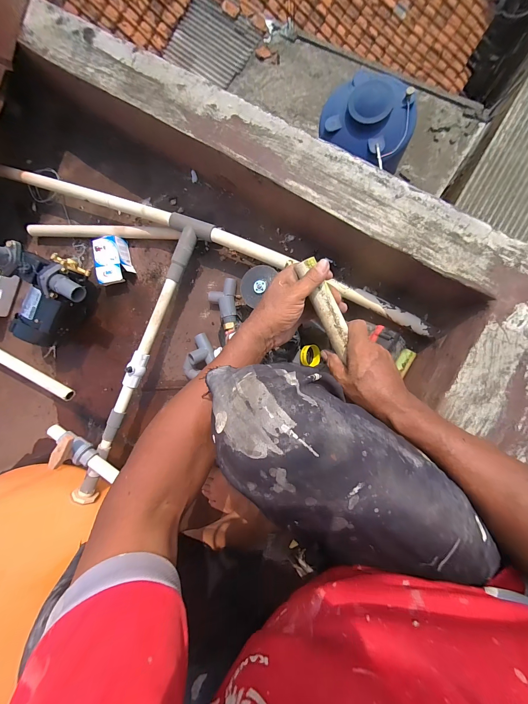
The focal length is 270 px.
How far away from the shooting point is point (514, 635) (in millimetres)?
152

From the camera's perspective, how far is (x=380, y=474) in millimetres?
227

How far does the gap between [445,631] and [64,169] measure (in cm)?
120.1

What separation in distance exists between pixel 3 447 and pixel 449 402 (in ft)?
4.240

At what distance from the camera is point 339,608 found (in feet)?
0.799

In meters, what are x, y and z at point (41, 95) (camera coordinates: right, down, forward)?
(-0.584, -0.672, 0.717)

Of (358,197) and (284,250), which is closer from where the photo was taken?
(358,197)

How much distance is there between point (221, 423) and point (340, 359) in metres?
0.237

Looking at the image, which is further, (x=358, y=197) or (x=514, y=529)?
(x=358, y=197)

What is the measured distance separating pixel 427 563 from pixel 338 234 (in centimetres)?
62.9

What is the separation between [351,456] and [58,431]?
26.28 inches

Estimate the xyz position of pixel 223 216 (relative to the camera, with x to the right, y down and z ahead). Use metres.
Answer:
(-0.109, -0.363, 0.730)

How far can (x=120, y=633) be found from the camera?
178mm

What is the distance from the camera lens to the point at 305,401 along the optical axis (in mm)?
223

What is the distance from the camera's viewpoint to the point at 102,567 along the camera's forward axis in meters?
0.214

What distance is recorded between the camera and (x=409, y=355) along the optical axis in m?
0.626

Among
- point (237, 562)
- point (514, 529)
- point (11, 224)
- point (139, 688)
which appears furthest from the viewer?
point (11, 224)

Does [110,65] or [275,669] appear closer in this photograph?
[275,669]

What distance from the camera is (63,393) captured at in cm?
62.3

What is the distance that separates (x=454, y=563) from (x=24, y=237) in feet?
4.275

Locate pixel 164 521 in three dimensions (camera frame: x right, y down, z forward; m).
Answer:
(-0.098, 0.167, 0.270)

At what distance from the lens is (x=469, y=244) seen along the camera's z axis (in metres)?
0.475

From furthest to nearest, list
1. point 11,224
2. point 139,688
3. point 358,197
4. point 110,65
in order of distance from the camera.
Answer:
point 11,224 > point 110,65 > point 358,197 > point 139,688
